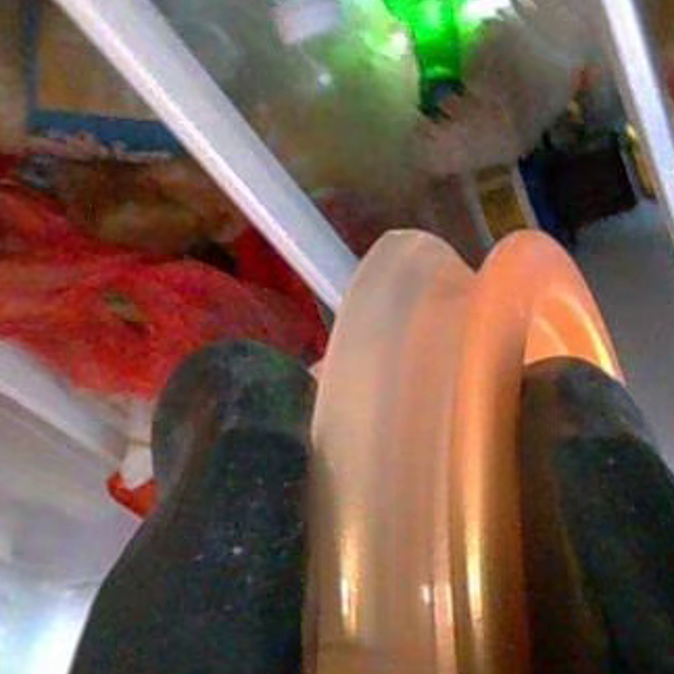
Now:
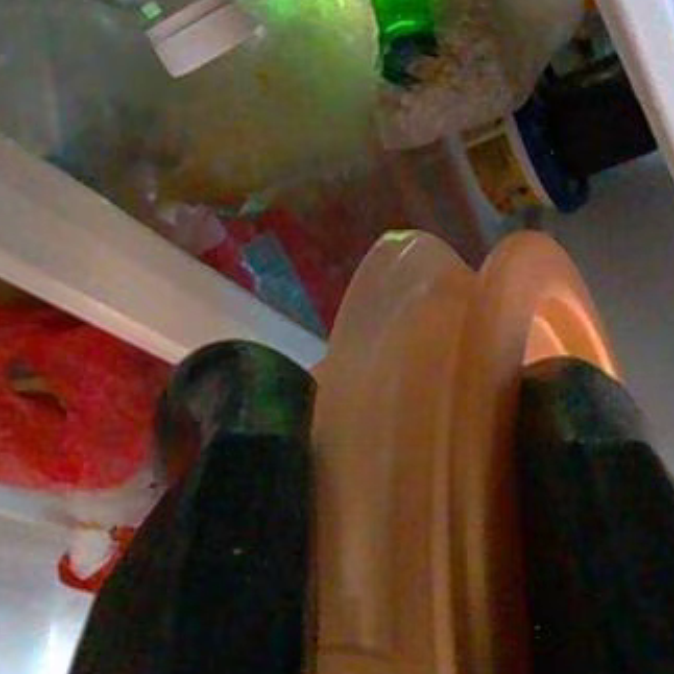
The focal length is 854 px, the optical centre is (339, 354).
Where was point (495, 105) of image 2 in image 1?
[505, 146]
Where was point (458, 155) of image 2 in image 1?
[470, 189]
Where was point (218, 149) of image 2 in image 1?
[288, 145]
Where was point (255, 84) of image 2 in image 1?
[321, 103]
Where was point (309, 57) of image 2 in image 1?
[363, 91]
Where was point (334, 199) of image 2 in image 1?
[371, 205]
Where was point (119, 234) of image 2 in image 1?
[243, 133]
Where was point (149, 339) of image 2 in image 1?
[251, 213]
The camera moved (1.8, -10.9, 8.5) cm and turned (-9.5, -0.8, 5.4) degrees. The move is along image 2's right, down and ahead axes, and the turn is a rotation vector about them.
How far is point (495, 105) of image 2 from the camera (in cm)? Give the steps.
In image 1: (505, 146)
Lens distortion: small
Corrected for the turn = (505, 146) rotated by (9.5, 0.8, -5.4) degrees = (499, -29)
Disparity in y = -29 - 105 = -134 px
Pixels from centre = -29 - 354 = -383 px
Depth = (focal length * move down - pixels from centre * move ahead) / disparity = (854 * (-10.9) - (-383) * 8.5) / (-134) = (-9308.6 - (-3255.5)) / (-134) = -6053.1 / (-134) = 45.2 cm
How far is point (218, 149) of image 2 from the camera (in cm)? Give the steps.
In image 1: (288, 145)
Lens distortion: small
Corrected for the turn = (288, 145) rotated by (9.5, 0.8, -5.4) degrees = (270, -7)
Disparity in y = -7 - 149 = -156 px
Pixels from centre = -7 - 354 = -361 px
Depth = (focal length * move down - pixels from centre * move ahead) / disparity = (854 * (-10.9) - (-361) * 8.5) / (-156) = (-9308.6 - (-3068.5)) / (-156) = -6240.1 / (-156) = 40.0 cm
